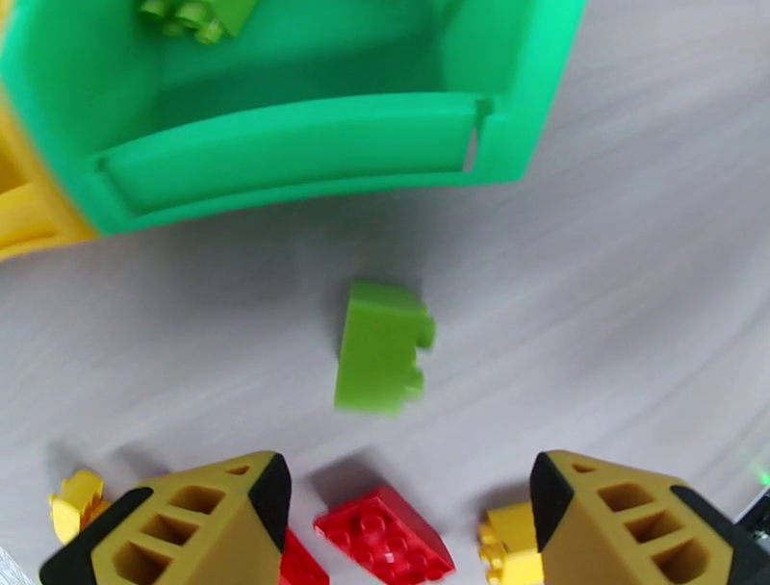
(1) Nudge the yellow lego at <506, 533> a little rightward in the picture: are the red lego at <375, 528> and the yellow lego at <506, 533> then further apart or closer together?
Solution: further apart
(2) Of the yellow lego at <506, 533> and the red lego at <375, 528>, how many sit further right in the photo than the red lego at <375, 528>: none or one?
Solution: one
